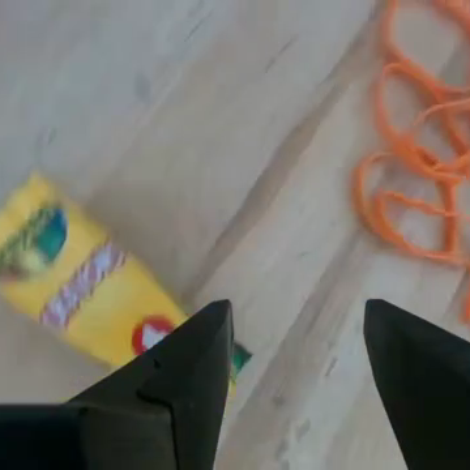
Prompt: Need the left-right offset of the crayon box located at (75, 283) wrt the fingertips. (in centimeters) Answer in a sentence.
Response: The left/right displacement of the crayon box located at (75, 283) relative to the tool tip is 6.5 cm left.

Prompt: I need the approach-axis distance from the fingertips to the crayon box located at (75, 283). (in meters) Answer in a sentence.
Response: Measured along the approach axis, the fingertips are short of the crayon box located at (75, 283) by 0.017 m.

